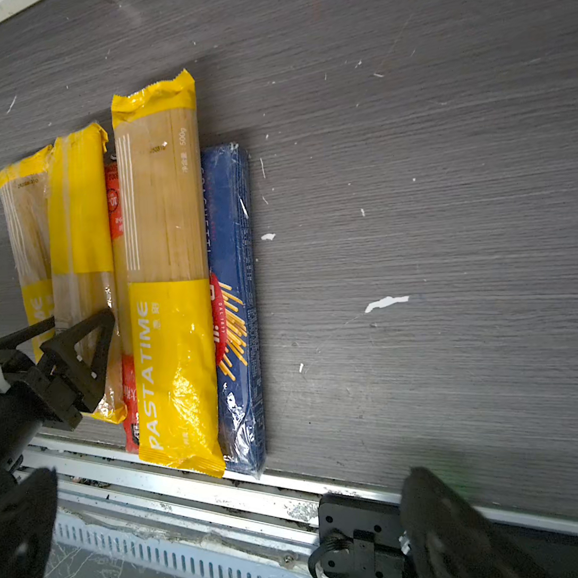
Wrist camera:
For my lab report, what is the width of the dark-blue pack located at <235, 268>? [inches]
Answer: I'd estimate 1.5 in.
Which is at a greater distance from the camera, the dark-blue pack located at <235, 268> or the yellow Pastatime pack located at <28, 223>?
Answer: My answer is the yellow Pastatime pack.
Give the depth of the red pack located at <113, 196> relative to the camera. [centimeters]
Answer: I'd estimate 35.1 cm.
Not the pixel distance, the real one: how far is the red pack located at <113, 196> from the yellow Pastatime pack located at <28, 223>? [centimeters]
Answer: They're about 11.8 cm apart.
